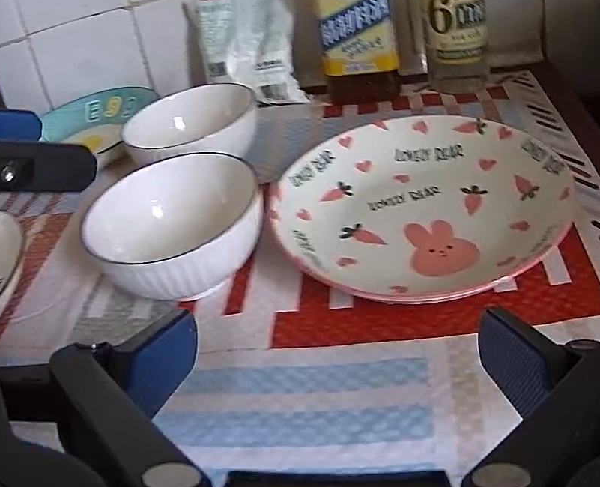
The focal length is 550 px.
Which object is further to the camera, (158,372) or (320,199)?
(320,199)

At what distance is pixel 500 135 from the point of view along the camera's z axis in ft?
1.288

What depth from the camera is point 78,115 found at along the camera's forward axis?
0.627 metres

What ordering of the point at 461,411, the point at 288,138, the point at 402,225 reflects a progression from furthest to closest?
the point at 288,138 → the point at 402,225 → the point at 461,411

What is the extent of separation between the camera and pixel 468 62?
498 millimetres

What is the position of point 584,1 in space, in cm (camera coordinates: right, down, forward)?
(30.3, -25.4, 50.5)

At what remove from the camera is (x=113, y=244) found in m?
0.362

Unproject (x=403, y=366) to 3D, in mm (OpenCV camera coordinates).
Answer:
(53, 64, 284)

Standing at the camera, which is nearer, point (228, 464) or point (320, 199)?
point (228, 464)

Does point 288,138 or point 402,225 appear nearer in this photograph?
point 402,225

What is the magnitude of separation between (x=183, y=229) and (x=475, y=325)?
0.694ft

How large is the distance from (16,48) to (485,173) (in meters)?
0.568

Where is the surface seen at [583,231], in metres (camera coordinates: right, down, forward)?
(0.183, -0.005, 0.333)

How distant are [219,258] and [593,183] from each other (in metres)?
0.267

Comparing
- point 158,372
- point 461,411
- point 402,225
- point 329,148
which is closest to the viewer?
point 158,372

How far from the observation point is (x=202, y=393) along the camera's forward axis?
295 millimetres

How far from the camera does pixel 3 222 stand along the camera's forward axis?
43.2 cm

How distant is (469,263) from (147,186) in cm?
22.4

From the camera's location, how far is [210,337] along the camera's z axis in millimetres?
329

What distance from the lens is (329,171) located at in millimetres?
412

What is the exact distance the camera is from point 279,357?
0.307 metres

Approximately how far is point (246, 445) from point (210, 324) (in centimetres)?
9.2

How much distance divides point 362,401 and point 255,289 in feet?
0.367
